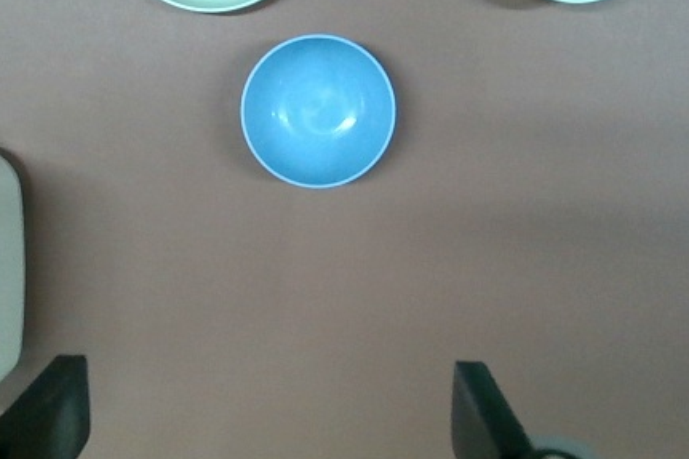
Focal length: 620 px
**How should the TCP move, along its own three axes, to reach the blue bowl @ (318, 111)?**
18 mm right / 71 mm up / 433 mm forward

